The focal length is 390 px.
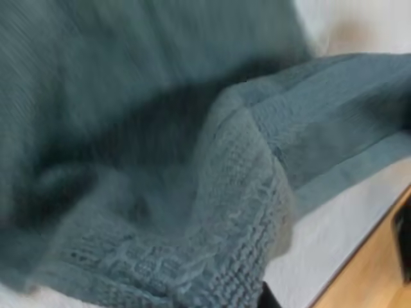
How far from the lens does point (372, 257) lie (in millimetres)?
377

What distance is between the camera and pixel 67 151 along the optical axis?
0.411ft

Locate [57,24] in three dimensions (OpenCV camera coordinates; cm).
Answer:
(-4.8, -4.2, 12.0)

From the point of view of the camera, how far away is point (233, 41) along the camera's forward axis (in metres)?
0.172

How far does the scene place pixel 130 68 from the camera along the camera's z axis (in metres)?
0.138

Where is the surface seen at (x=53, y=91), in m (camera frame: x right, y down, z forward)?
(-0.049, -0.021, 0.120)

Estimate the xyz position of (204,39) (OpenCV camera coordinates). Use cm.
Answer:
(-0.4, -4.9, 16.0)

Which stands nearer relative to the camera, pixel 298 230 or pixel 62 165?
pixel 62 165

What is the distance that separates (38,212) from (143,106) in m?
0.050

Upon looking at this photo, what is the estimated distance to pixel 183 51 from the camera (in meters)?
0.152

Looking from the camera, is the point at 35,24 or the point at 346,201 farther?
the point at 346,201

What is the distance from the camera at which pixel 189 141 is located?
0.154 meters

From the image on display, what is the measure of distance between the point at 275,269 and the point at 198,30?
0.193m

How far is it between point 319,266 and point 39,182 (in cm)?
26.2

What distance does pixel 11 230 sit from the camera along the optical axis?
11.4cm

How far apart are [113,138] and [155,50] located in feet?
0.118

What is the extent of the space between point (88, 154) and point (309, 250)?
0.235 m

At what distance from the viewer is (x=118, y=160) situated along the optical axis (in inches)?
5.42

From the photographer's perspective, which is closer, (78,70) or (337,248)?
(78,70)

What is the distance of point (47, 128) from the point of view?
0.119 metres
